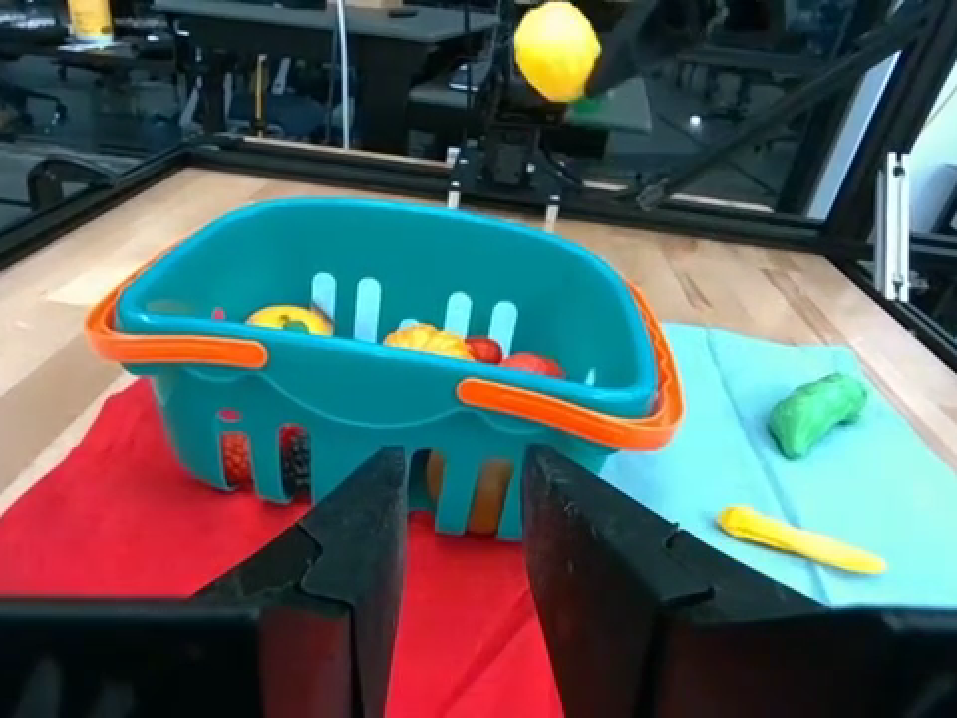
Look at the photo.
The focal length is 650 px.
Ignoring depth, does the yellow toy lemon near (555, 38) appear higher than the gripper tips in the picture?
Yes.
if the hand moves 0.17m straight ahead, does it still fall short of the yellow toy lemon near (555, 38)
yes
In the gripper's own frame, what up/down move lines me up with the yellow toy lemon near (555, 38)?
Shift 10.7cm up.
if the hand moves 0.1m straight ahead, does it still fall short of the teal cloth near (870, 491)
yes
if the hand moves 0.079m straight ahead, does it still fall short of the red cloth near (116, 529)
yes
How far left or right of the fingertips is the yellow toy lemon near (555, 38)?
Maybe 7.3cm right.
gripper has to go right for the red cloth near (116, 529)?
no
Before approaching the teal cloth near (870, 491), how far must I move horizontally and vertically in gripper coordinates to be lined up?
The gripper should go 24.1cm right and 12.8cm down.
